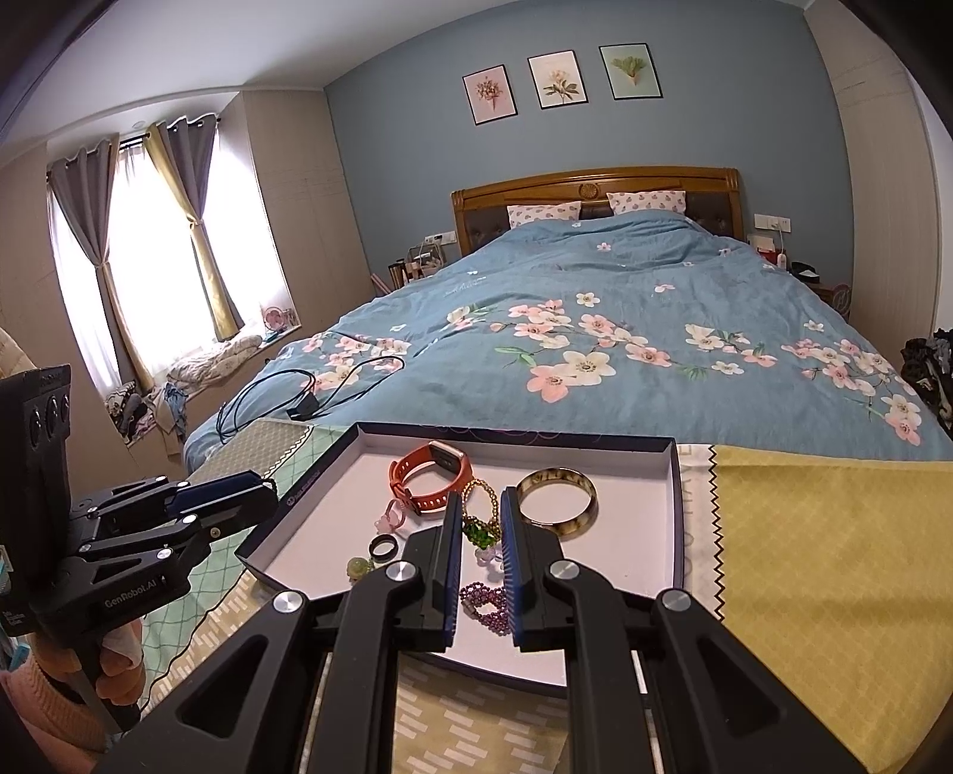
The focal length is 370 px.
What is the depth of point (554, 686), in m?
0.125
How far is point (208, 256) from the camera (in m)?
1.804
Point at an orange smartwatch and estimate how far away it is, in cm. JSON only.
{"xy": [438, 452], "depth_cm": 30.9}
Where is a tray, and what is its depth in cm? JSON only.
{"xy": [322, 525], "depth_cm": 28.5}
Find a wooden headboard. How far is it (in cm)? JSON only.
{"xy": [713, 202], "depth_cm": 144.1}
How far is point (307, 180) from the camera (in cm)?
208.6
